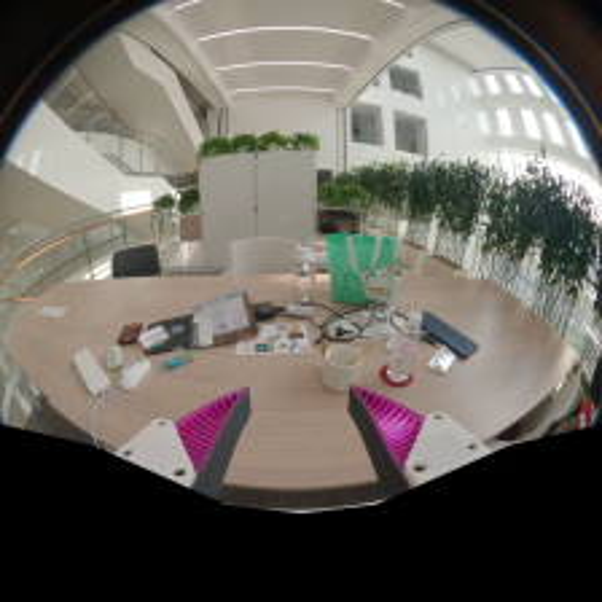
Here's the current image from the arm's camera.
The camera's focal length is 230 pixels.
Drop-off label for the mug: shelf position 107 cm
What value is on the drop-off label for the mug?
107 cm
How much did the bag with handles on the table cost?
The photo doesn't show what the bag cost, so I can't tell.
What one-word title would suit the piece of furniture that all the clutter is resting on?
Table
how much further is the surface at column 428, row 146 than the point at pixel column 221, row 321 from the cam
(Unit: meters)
It's 4.27 m farther away.
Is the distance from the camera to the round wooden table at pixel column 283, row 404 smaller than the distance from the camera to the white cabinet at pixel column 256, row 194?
Yep
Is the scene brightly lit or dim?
The scene is brightly lit, with strong light coming in on the right.
